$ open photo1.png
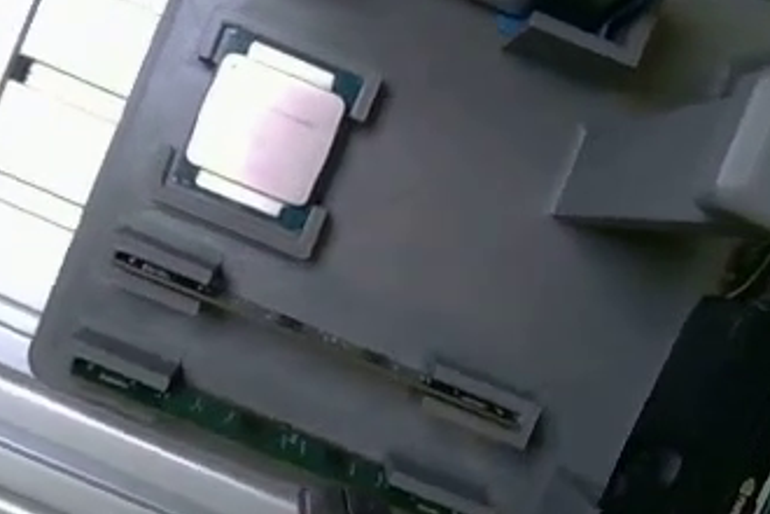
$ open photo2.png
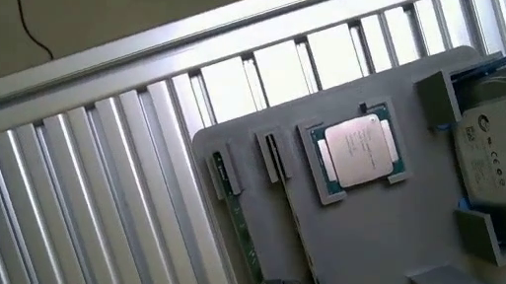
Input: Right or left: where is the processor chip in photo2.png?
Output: right
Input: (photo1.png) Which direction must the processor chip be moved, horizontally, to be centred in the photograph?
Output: right
